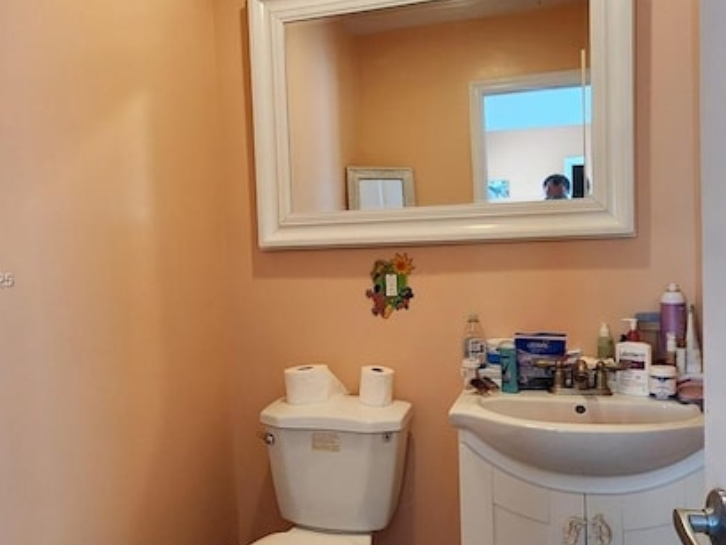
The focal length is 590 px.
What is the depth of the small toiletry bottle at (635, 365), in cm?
147.3
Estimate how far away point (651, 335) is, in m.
1.563
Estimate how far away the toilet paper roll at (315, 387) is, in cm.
174.5
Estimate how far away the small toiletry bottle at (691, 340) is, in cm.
145.3
